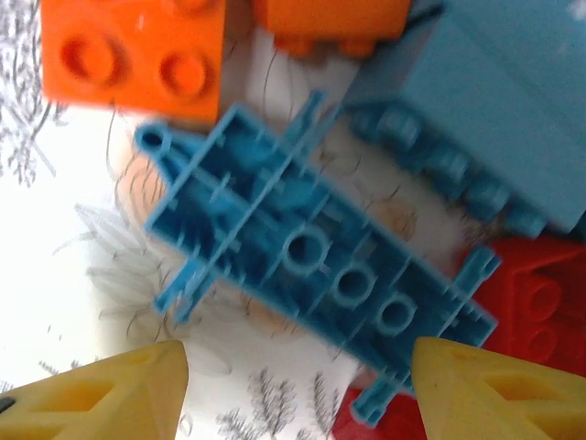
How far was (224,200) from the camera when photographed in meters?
0.079

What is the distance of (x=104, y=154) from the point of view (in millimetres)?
86

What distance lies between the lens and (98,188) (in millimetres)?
88

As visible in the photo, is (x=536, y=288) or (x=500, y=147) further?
(x=536, y=288)

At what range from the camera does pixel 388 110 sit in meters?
0.079

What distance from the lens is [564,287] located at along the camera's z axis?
0.359ft

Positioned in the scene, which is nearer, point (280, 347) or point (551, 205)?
point (551, 205)

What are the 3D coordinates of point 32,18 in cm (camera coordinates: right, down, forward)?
(-5.7, -4.3, 7.7)

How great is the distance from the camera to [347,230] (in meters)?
0.094

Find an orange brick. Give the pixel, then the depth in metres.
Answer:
(137, 55), 0.071 metres

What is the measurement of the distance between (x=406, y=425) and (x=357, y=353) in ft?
0.139

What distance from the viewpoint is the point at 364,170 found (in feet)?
0.350

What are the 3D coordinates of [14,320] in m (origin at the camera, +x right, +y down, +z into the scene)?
(-0.071, 0.025, 0.089)

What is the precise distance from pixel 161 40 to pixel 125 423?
0.241 ft

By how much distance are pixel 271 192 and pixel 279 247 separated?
0.013 m

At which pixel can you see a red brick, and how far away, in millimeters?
(540, 293), 108 millimeters

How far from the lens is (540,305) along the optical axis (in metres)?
0.108

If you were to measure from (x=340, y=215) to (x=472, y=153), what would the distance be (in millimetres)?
34
